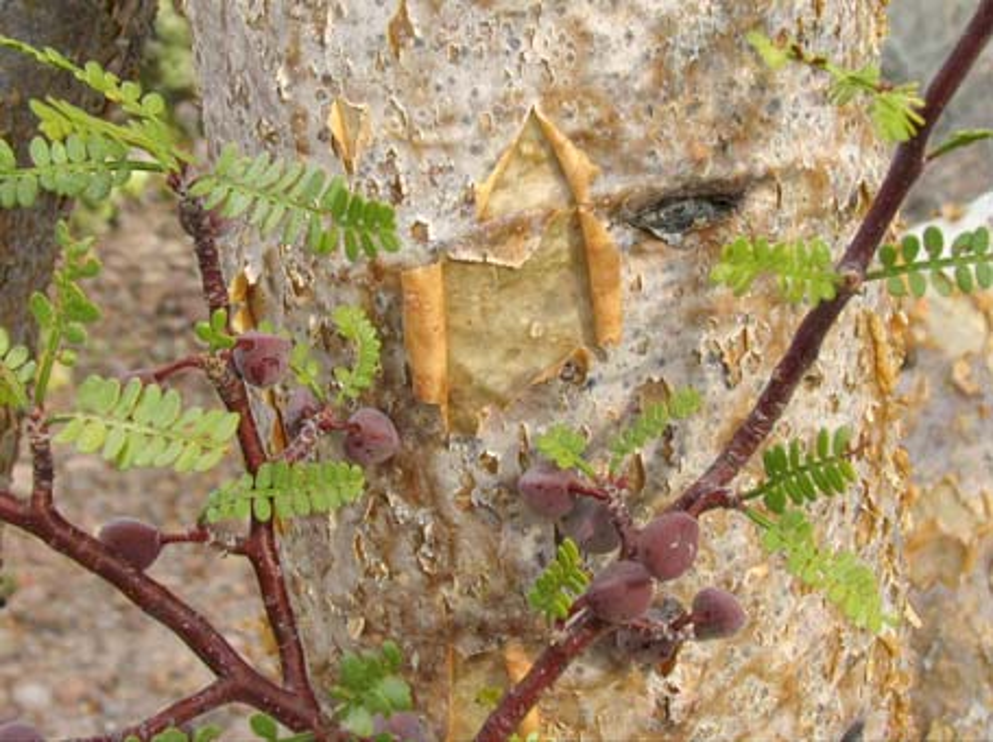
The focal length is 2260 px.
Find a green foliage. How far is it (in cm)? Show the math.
Pixel: (297, 204)
Edges: (204, 175), (398, 238)
Apparent size = √((398 − 204)² + (238 − 175)²) = 204 px
Actual size ≈ 2.7 cm
Depth = focal length × actual size ÷ apparent size = 2260 × 2.7 ÷ 204 = 29.9 cm
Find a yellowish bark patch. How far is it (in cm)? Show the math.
Pixel: (516, 284)
Edges: (448, 422), (579, 151)
Apparent size = √((579 − 448)² + (422 − 151)²) = 301 px
Actual size ≈ 4.4 cm
Depth = focal length × actual size ÷ apparent size = 2260 × 4.4 ÷ 301 = 33.0 cm
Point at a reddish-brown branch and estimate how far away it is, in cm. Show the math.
Pixel: (252, 459)
Edges: (177, 180), (313, 708)
Apparent size = √((313 − 177)² + (708 − 180)²) = 545 px
Actual size ≈ 7.7 cm
Depth = focal length × actual size ÷ apparent size = 2260 × 7.7 ÷ 545 = 31.9 cm
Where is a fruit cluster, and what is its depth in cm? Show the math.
Pixel: (638, 555)
Edges: (524, 472), (732, 633)
Apparent size = √((732 − 524)² + (633 − 472)²) = 263 px
Actual size ≈ 3.7 cm
Depth = focal length × actual size ÷ apparent size = 2260 × 3.7 ÷ 263 = 31.8 cm
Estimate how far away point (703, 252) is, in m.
0.335
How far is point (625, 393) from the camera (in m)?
0.337
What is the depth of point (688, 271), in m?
0.335
